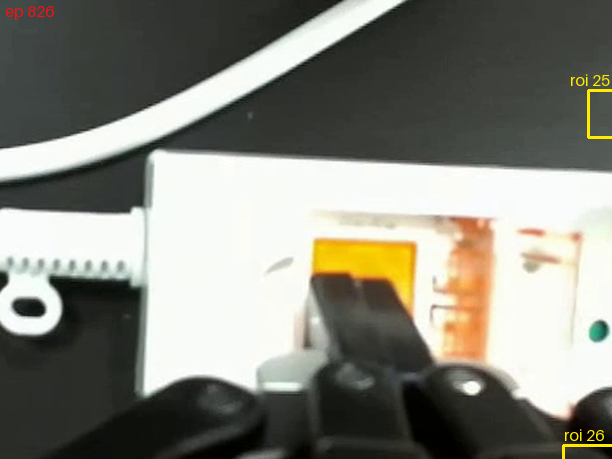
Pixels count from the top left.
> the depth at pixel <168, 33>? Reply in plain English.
From where the picture was taken, pixel <168, 33> is about 0.203 m away.
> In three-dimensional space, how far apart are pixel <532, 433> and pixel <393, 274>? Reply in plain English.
distance from pixel <532, 433> to pixel <393, 274> is roughly 0.079 m
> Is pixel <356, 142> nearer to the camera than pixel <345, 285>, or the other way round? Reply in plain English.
Between pixel <345, 285> and pixel <356, 142>, the lens is nearest to pixel <345, 285>.
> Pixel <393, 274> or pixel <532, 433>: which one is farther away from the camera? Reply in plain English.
Seen from the camera, of pixel <393, 274> and pixel <532, 433> the further one is pixel <393, 274>.
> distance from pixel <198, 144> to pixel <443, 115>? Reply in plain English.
The segment joining pixel <198, 144> and pixel <443, 115> has a length of 0.054 m.
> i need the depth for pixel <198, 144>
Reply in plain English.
The range from the camera to pixel <198, 144> is 0.206 m.
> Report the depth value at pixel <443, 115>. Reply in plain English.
The depth of pixel <443, 115> is 0.216 m.
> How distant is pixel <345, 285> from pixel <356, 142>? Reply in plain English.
The 3D distance between pixel <356, 142> and pixel <345, 285> comes to 0.055 m.
